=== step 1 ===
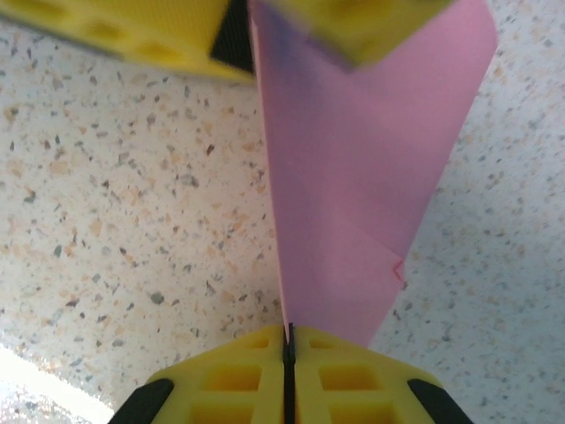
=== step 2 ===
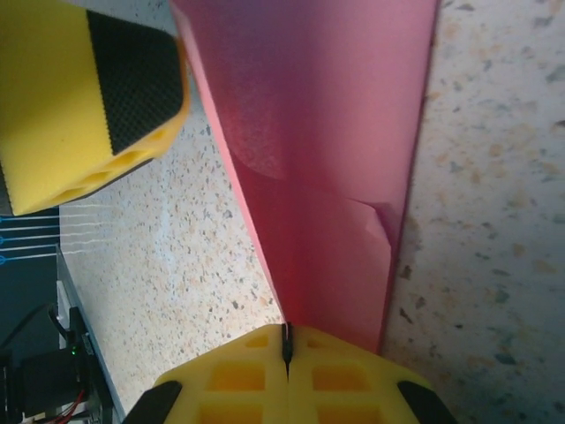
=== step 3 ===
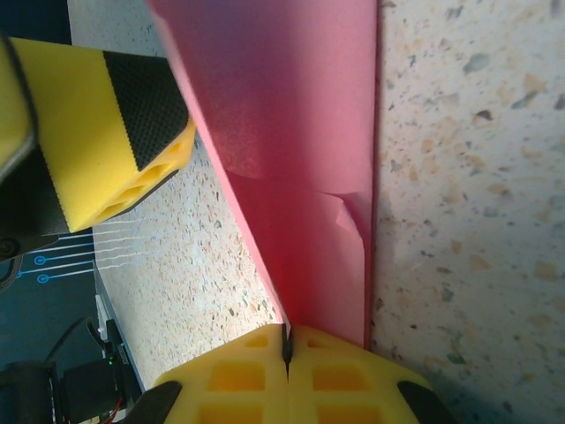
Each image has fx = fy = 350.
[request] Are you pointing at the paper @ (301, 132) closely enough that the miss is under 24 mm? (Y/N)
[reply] N
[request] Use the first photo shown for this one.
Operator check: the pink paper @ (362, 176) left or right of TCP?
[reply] right
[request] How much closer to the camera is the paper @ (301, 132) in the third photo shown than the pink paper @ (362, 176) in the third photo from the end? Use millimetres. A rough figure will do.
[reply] 41 mm
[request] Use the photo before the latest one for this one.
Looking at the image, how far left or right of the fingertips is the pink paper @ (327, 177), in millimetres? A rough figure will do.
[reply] right: 10 mm
